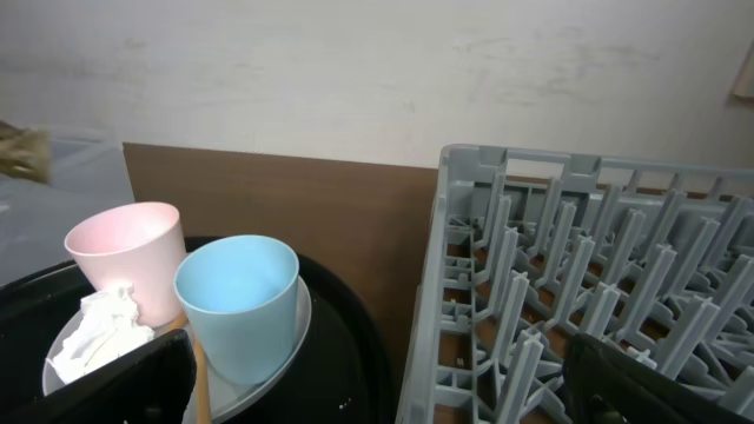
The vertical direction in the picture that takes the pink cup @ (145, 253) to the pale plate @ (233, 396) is down.
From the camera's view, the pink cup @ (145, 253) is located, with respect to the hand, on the left.
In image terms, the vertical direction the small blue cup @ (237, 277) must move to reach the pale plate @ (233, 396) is down.
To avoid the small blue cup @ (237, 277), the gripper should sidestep right.
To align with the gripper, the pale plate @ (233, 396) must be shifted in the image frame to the right.
